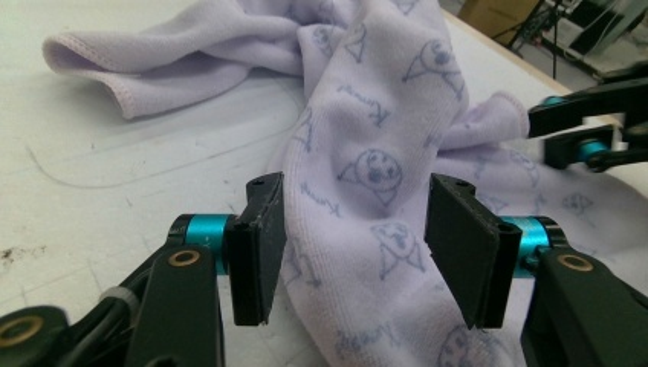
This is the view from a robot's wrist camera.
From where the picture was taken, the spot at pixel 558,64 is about 259.5 cm away.
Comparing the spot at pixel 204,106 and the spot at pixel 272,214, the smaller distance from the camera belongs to the spot at pixel 272,214.
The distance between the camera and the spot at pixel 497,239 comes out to 6.9 cm.
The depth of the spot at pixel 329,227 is 12.0 cm.
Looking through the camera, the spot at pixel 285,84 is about 23.9 cm away.
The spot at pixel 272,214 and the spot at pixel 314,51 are 17.1 cm apart.
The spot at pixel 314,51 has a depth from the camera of 22.3 cm.
